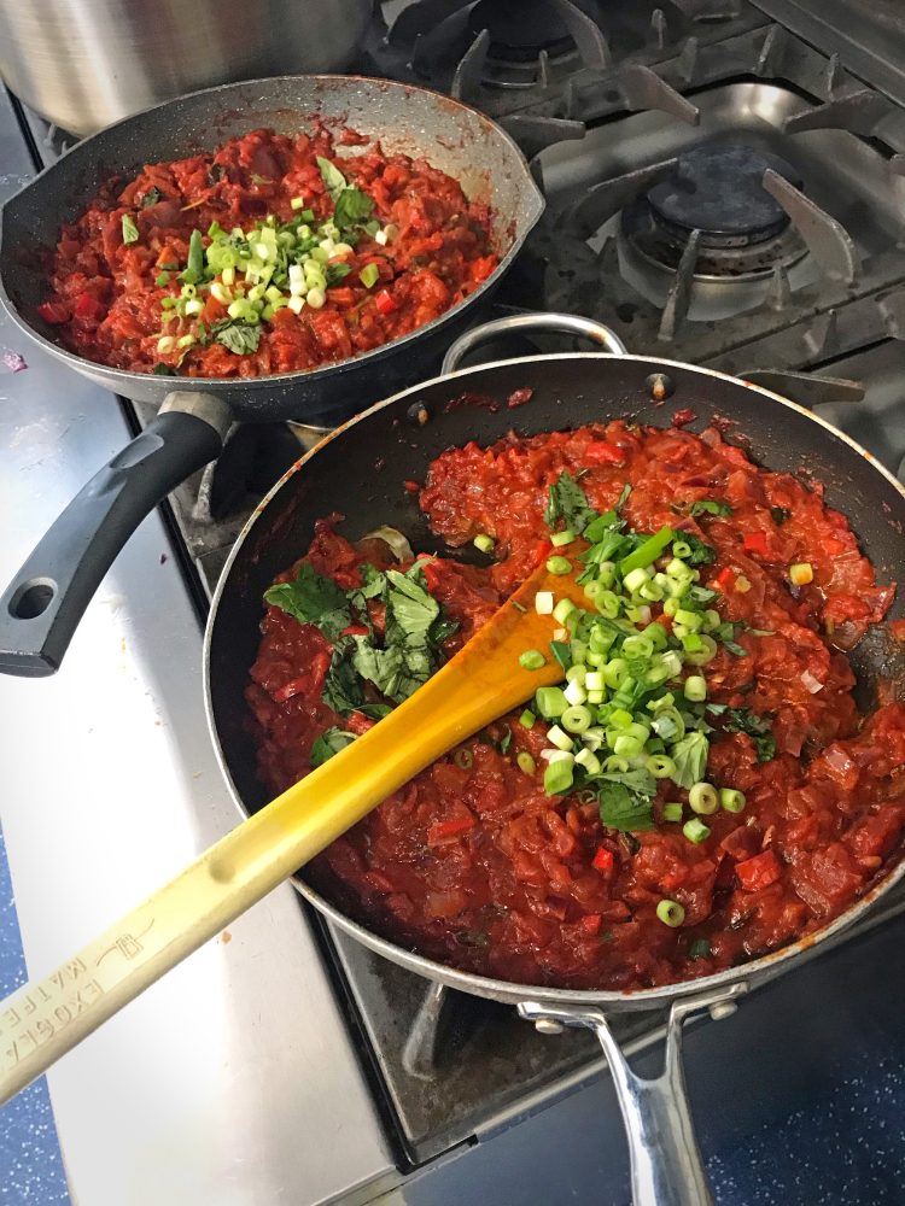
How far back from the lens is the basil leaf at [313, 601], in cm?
The basil leaf at [313, 601] sits about 63.2 cm away.

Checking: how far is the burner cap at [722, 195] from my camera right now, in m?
I'd say 0.757 m.

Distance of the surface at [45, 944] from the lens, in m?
0.586 m.

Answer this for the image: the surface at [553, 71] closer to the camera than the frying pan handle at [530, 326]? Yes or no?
no

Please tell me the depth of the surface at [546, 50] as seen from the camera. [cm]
The depth is 87.0 cm.

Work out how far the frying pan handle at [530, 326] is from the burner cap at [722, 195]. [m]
Straight line: 0.178 m.

